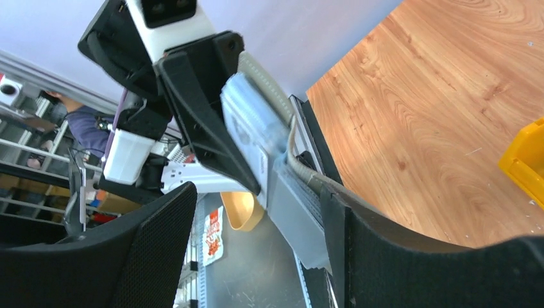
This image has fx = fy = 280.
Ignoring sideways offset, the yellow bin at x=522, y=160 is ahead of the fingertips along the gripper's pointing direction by 12 cm.
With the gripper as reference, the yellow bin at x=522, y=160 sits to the right.
